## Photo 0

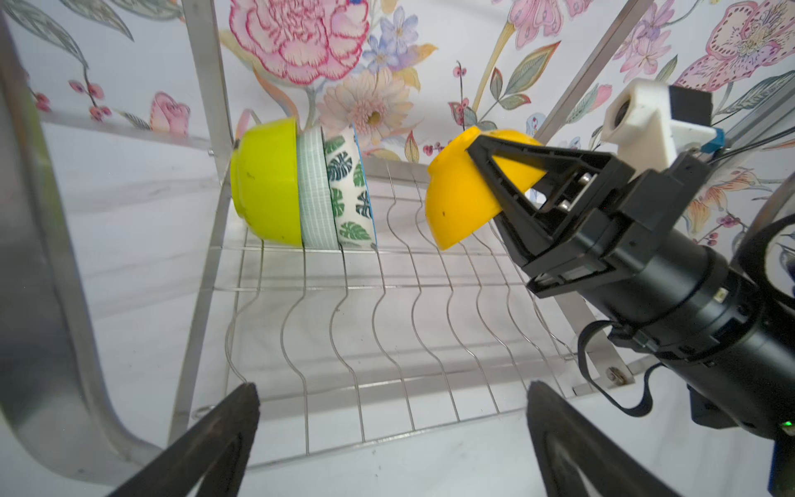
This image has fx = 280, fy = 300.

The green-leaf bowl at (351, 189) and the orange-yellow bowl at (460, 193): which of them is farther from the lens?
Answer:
green-leaf bowl
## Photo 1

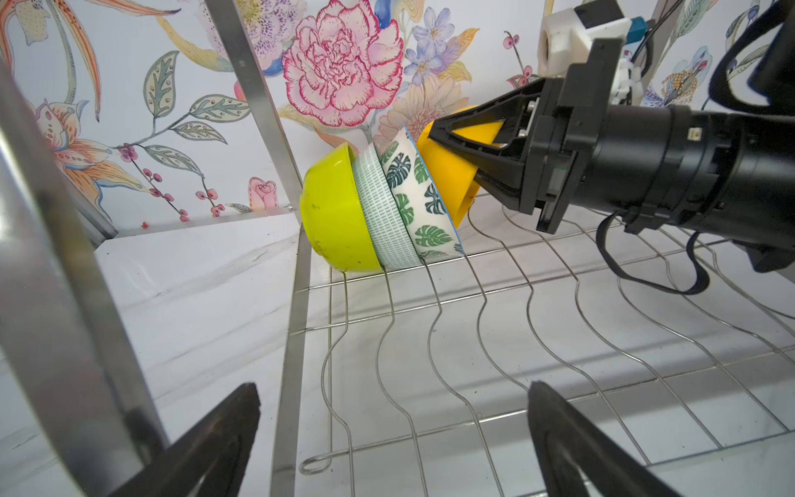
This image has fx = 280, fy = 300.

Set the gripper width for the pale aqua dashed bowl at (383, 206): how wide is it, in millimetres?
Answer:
27
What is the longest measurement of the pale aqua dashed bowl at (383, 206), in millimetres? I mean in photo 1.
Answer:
94
